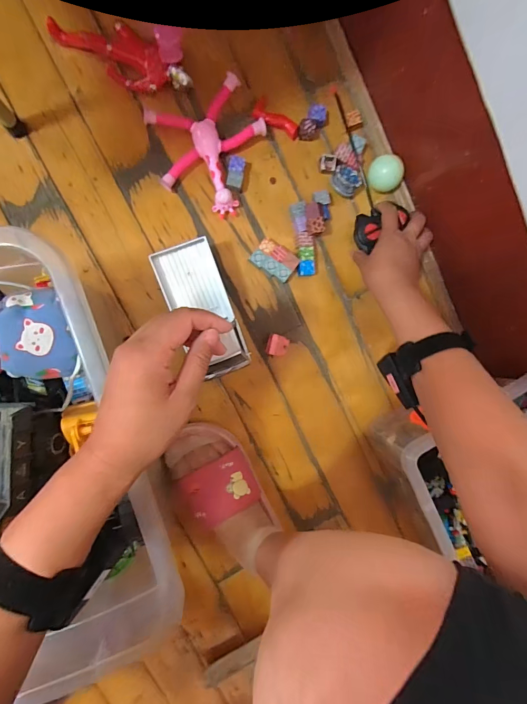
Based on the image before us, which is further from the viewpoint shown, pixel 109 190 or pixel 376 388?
pixel 376 388

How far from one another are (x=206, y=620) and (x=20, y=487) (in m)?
0.401

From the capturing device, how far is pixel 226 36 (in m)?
0.504

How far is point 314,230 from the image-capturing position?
1.636 ft

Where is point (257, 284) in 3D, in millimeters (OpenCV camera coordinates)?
(-8, -101, 530)

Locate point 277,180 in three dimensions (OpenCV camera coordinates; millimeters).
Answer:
(21, -254, 528)

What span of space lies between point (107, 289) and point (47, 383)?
15.9cm

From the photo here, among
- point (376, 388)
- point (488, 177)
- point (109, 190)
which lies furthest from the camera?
point (376, 388)

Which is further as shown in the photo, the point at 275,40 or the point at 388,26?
the point at 275,40

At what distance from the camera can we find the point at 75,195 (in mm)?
485

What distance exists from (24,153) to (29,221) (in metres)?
0.089

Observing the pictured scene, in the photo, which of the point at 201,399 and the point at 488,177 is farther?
the point at 201,399

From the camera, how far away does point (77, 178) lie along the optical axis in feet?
1.594

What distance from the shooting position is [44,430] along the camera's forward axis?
0.369 metres

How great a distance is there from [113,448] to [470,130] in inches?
19.24

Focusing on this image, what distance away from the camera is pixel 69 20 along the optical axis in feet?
1.596

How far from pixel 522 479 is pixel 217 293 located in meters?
0.368

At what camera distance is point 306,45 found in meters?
0.525

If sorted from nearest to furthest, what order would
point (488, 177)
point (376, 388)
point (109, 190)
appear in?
point (488, 177) → point (109, 190) → point (376, 388)

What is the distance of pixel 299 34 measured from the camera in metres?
0.525

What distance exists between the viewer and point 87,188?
19.20 inches

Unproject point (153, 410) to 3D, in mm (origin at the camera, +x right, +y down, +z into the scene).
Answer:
(-78, 41, 251)

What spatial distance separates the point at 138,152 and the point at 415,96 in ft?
1.233
